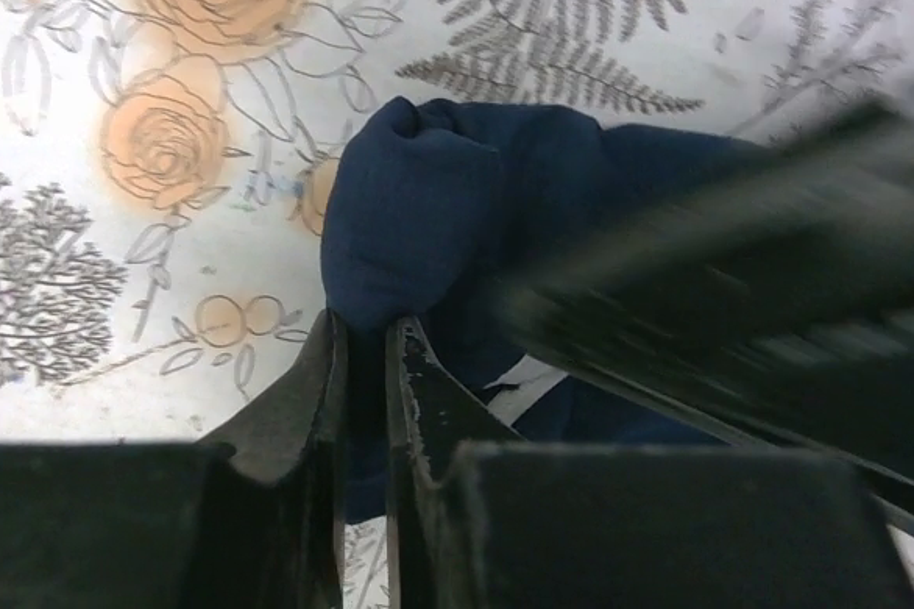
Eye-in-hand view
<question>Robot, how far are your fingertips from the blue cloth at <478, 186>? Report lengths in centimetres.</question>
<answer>Looks like 4 centimetres.</answer>
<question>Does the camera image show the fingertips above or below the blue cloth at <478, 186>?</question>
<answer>In the camera image, the fingertips are below the blue cloth at <478, 186>.</answer>
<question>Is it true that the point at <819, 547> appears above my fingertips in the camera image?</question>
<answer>No.</answer>
